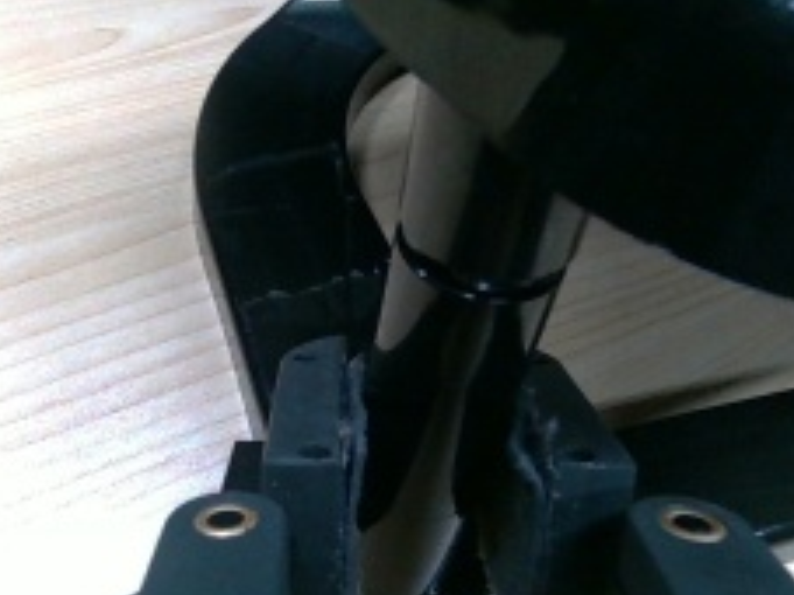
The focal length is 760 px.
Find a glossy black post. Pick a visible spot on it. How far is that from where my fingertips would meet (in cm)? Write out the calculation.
Where the fingertips would meet: pixel (409, 404), depth ~ 11.2 cm
Glossy black post: pixel (491, 229), depth ~ 6.9 cm
Ahead = object depth - fingertip depth = 6.9 - 11.2 = -4.3 cm
Right of the fingertips ~ 0.3 cm
Down from the fingertips ~ -1.8 cm
Total distance = sqrt(ahead**2 + right**2 + down**2) = sqrt((-4.3)**2 + 0.3**2 + (-1.8)**2) = 4.7 cm
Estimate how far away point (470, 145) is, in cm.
6.4
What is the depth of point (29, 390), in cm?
14.7
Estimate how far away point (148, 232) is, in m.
0.181
